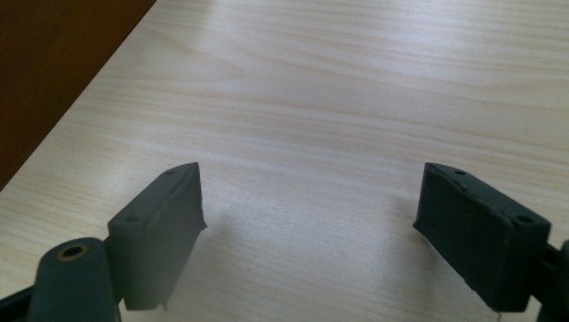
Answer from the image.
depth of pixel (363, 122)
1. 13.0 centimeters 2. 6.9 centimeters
1
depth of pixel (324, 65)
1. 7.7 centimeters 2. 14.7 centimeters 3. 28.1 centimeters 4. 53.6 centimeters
2
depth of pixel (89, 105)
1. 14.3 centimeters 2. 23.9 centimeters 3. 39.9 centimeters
1
